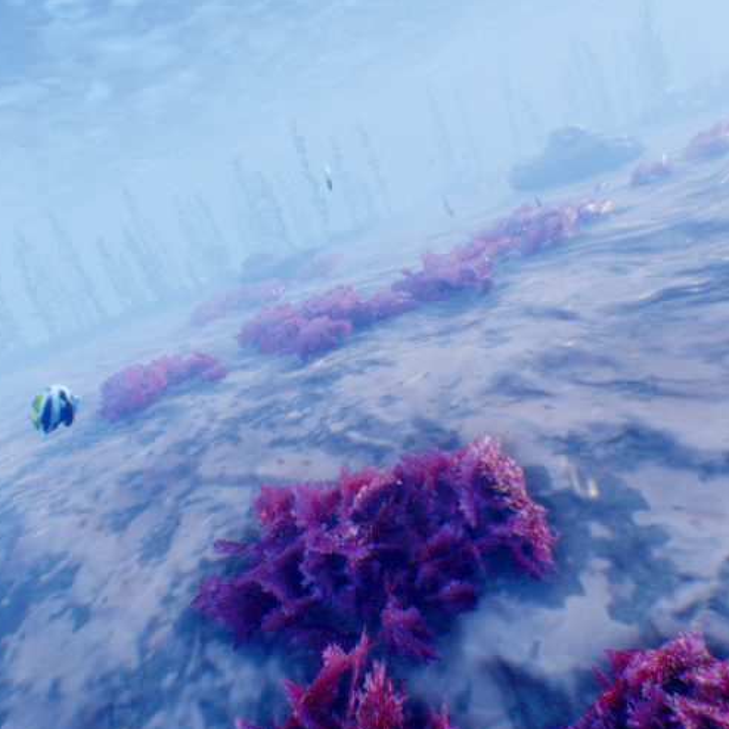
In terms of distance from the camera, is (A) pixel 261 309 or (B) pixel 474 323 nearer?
(B) pixel 474 323

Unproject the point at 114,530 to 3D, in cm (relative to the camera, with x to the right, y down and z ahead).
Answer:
(-275, 179, 515)

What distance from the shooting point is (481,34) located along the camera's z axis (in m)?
43.6

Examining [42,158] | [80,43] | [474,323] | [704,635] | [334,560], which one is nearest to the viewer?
[704,635]

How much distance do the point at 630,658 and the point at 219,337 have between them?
12382 mm

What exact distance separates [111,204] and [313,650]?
225 feet

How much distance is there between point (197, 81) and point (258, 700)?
33.8 metres

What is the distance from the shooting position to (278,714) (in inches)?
115

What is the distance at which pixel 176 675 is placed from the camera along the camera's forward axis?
3545 millimetres

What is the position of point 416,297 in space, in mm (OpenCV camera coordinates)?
(1030, -1406, 9598)

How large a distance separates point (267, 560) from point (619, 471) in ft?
8.51

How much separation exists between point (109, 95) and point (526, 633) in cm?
3225

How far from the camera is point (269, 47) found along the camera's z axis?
2723 centimetres

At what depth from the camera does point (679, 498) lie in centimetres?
318

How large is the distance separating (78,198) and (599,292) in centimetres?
5664

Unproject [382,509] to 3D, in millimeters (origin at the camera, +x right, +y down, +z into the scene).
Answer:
(121, 1065, 3656)

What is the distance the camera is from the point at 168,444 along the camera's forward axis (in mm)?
6706

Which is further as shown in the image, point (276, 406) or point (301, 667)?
point (276, 406)

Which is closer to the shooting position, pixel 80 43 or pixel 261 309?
pixel 261 309

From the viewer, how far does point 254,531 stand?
439 centimetres

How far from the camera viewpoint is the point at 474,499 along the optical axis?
340cm

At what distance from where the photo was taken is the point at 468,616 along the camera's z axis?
314 cm

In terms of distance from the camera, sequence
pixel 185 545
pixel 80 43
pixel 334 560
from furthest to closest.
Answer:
1. pixel 80 43
2. pixel 185 545
3. pixel 334 560
